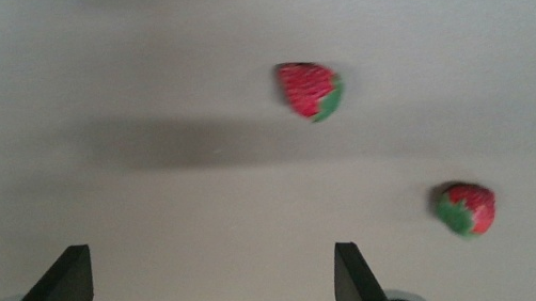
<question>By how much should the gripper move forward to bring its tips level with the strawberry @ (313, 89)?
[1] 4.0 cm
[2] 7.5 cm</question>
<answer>2</answer>
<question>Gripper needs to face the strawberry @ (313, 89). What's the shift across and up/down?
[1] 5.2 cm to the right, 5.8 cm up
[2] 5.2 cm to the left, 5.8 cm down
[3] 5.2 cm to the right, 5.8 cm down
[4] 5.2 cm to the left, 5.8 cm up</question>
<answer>1</answer>
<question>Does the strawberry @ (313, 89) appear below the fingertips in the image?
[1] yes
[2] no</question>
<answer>2</answer>
